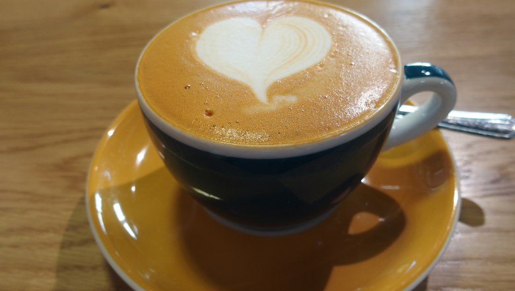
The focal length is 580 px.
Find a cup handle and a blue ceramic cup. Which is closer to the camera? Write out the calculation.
Cup handle: pixel (428, 108), depth ≈ 23.9 cm
Blue ceramic cup: pixel (294, 166), depth ≈ 19.2 cm
Depths: 19.2 < 23.9
Answer: blue ceramic cup
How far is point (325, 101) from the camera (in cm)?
20.4
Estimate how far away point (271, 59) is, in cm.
22.7
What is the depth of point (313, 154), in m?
0.190
